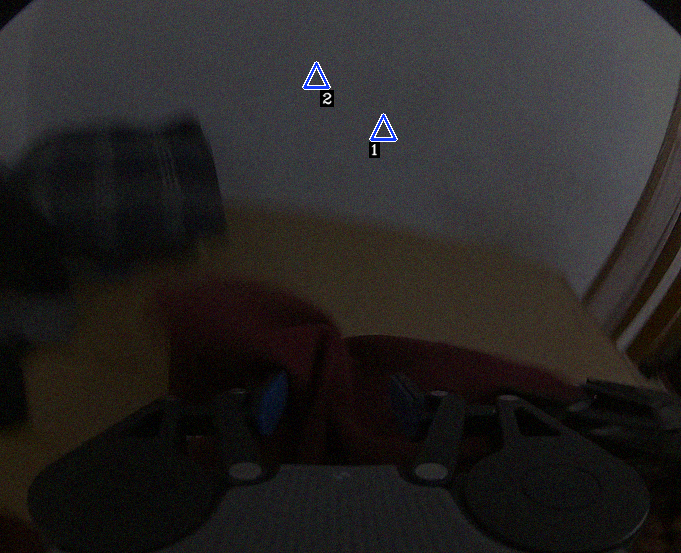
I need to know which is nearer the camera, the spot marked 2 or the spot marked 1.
The spot marked 2
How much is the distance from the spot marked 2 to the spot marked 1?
About 18.4 cm
